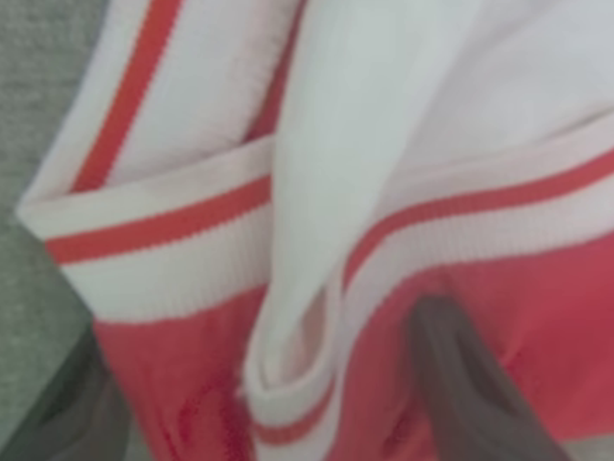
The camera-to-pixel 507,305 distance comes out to 10.9 centimeters.
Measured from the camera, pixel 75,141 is 8.9 centimeters away.
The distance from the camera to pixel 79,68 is 8.9 centimeters.
